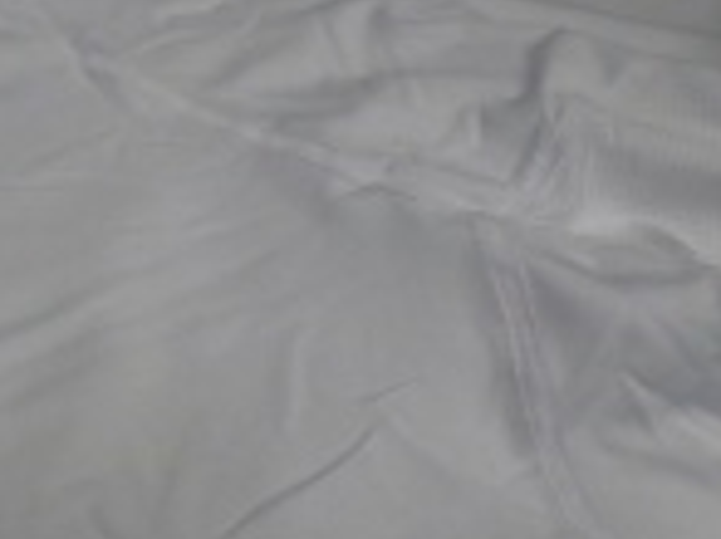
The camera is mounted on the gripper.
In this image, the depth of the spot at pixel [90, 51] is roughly 265mm.
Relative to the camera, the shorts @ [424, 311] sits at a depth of 214mm.
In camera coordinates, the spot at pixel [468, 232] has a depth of 233mm.
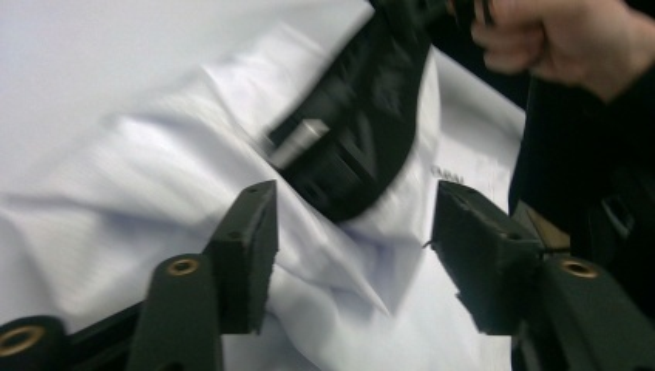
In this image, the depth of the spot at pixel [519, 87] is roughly 390mm.
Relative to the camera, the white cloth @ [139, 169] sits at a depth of 113mm.
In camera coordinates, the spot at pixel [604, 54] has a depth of 239mm.
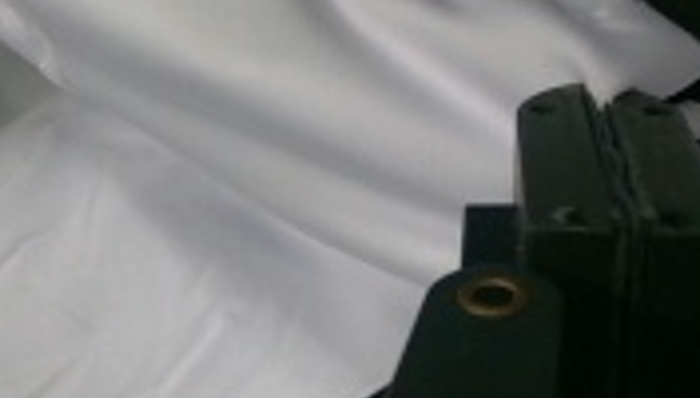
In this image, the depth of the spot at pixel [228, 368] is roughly 197mm.
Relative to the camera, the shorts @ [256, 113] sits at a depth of 152mm.
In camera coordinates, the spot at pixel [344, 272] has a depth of 193mm.
